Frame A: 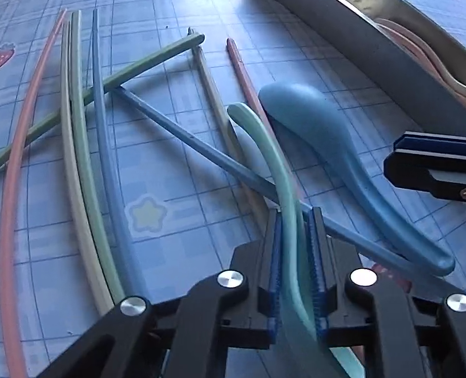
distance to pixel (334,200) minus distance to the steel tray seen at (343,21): -43 mm
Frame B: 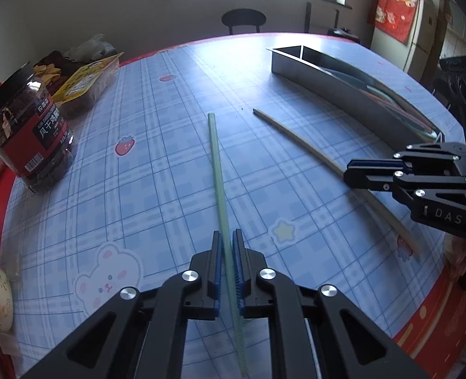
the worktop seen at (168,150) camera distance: 178 mm
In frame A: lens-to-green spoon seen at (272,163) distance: 126 mm
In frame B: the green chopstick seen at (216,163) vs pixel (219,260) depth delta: 73 mm
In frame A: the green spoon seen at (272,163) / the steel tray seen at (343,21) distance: 146 mm
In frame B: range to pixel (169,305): 59 mm
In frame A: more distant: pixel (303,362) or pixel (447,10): pixel (447,10)
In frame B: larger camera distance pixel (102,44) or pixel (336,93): pixel (102,44)
